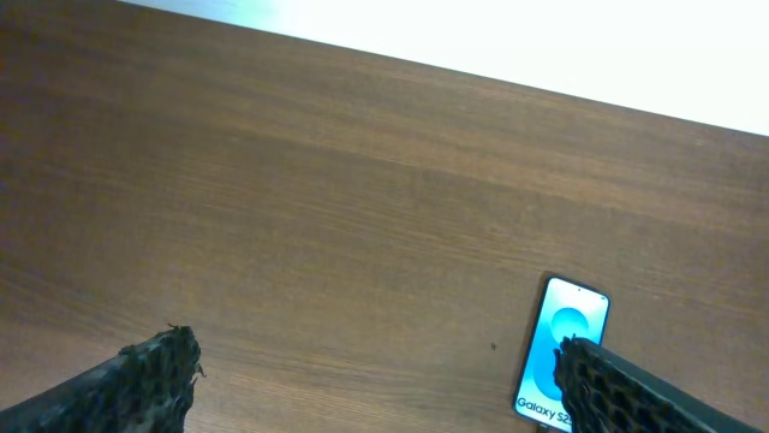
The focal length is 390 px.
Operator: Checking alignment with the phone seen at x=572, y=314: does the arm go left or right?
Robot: Right.
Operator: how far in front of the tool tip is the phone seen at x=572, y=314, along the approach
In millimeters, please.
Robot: 285 mm.
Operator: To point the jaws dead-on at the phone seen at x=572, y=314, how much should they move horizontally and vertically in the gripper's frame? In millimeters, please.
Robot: Right by 217 mm and down by 227 mm.
